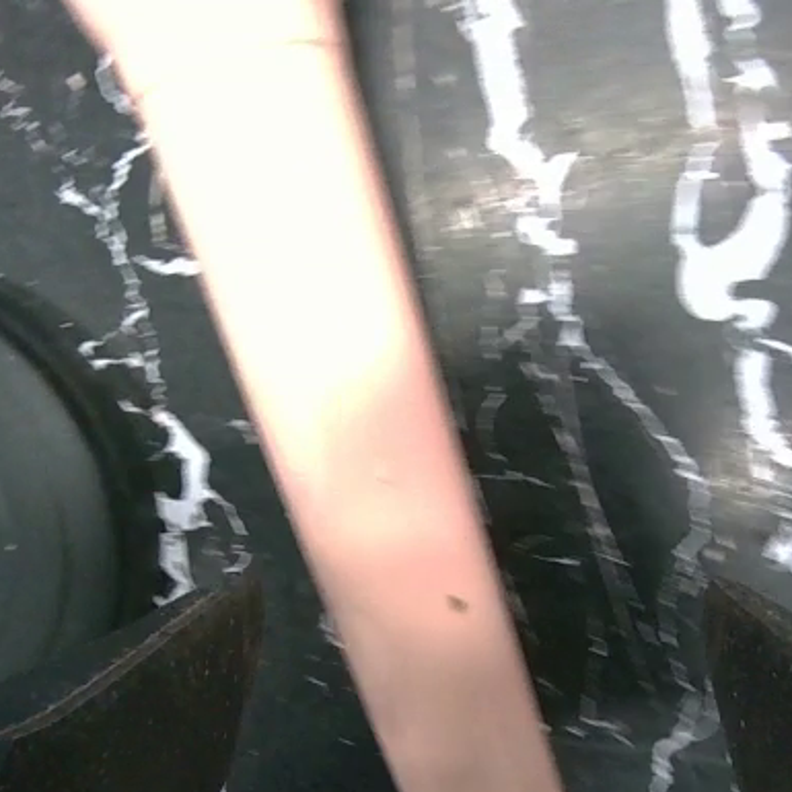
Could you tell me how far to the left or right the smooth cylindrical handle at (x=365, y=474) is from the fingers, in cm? left by 2.0 centimeters
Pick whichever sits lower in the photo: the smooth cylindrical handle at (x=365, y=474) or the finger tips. the finger tips
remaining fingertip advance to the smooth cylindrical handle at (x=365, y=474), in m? about 0.011 meters
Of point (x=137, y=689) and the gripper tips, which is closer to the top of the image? the gripper tips
